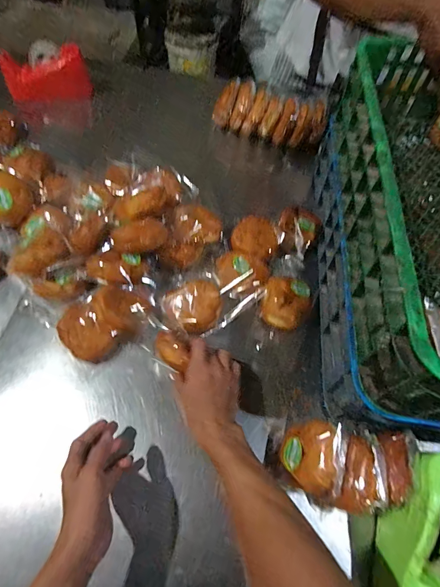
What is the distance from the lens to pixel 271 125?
2.705 feet

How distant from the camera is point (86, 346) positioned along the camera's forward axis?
21.74 inches

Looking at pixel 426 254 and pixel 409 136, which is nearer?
pixel 426 254

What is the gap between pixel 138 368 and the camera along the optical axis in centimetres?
54.9

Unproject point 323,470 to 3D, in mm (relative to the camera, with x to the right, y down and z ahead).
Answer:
(130, 224, 422)

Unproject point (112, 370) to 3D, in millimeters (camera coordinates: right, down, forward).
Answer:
(-179, 127, 552)

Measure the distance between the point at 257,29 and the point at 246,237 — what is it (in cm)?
239.5

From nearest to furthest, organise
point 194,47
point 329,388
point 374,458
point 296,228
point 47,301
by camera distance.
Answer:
point 374,458 < point 329,388 < point 47,301 < point 296,228 < point 194,47

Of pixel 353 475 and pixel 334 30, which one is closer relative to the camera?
pixel 353 475

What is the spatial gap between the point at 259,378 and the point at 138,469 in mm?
227

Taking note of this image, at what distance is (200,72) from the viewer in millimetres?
2488

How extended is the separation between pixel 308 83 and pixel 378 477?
1.090 metres

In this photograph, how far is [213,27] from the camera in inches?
90.22

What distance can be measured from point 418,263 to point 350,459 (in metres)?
0.308

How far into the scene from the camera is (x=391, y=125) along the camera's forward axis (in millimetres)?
715

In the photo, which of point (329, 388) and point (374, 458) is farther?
point (329, 388)

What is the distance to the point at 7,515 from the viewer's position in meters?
0.500

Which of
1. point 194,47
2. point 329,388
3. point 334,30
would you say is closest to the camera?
point 329,388

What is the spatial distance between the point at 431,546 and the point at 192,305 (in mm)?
425

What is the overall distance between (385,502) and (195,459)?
250mm

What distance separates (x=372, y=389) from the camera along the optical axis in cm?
40.2

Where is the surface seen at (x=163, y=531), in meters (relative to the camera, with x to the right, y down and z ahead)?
(-0.077, 0.322, 0.452)

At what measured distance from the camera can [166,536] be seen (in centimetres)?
44.9
